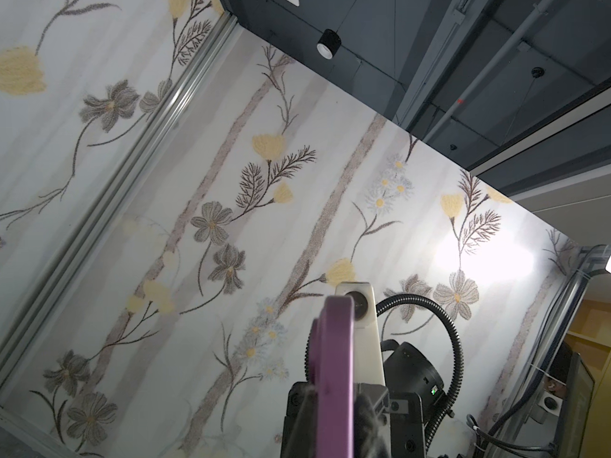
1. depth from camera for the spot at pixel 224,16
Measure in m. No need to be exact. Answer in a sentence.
The spot at pixel 224,16 lies at roughly 0.78 m from the camera.
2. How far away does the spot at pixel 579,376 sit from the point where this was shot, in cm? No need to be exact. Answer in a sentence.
The spot at pixel 579,376 sits 54 cm from the camera.
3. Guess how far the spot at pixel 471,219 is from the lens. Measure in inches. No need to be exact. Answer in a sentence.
From where the picture was taken, the spot at pixel 471,219 is about 29 in away.
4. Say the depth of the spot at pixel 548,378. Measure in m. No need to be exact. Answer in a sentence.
The camera sees the spot at pixel 548,378 at a depth of 0.66 m.
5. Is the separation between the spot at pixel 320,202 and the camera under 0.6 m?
No.
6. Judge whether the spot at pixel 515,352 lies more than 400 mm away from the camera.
Yes.
